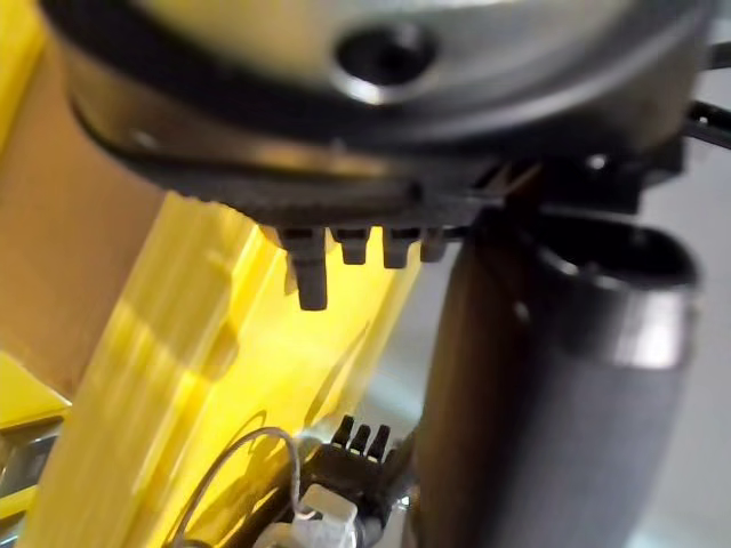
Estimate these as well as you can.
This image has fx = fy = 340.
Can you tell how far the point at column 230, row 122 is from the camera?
4.8 centimeters
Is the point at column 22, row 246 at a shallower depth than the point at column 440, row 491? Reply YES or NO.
NO
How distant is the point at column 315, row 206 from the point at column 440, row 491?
6.1 centimeters
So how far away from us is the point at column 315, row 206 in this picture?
6.4 centimeters
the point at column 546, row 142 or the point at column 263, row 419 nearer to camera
the point at column 546, row 142
